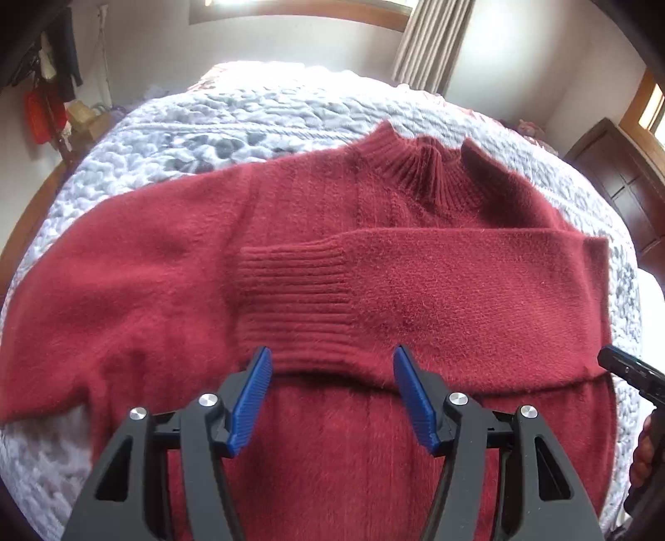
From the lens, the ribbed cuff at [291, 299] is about 13.9 centimetres away.
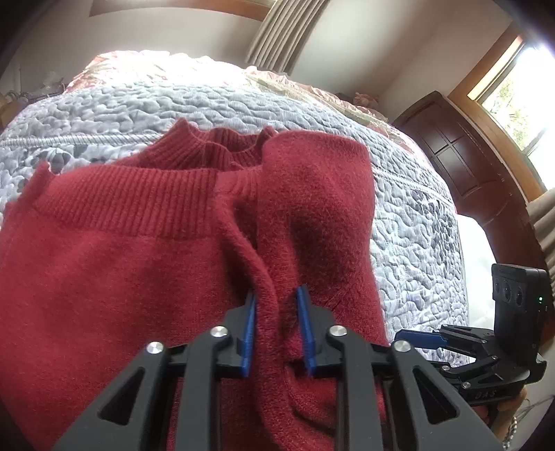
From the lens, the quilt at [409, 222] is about 28.2 centimetres away.
